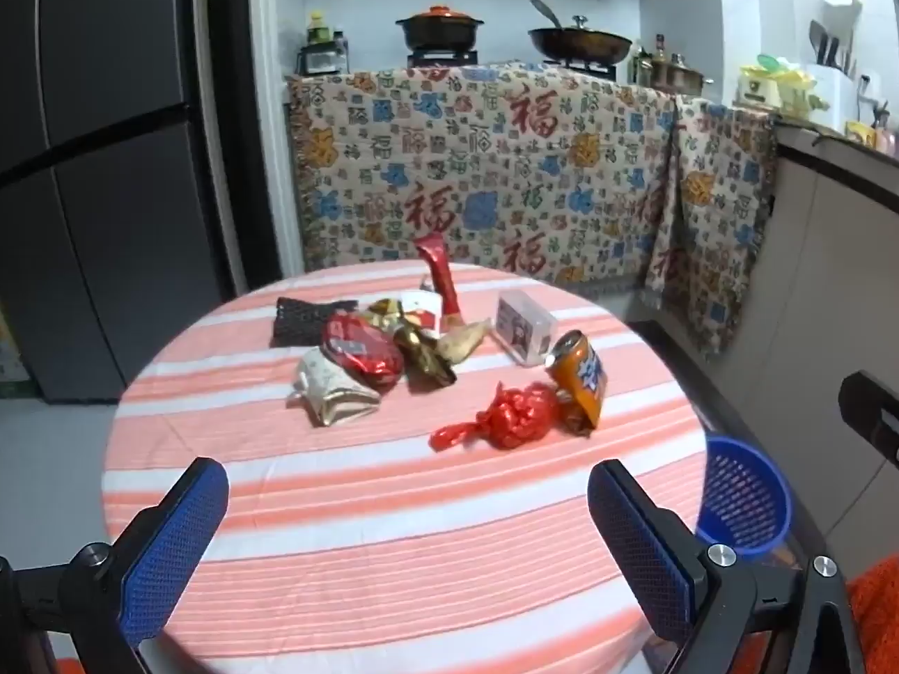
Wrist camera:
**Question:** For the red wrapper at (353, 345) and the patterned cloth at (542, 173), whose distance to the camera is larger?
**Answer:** The patterned cloth.

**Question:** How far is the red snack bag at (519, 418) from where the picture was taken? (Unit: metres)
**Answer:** About 0.382 m.

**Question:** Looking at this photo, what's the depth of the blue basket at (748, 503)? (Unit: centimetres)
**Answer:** About 58.3 cm.

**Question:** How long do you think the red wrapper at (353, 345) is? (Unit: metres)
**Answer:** About 0.097 m.

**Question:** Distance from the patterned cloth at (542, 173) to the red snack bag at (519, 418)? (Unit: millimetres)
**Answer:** About 765 mm.

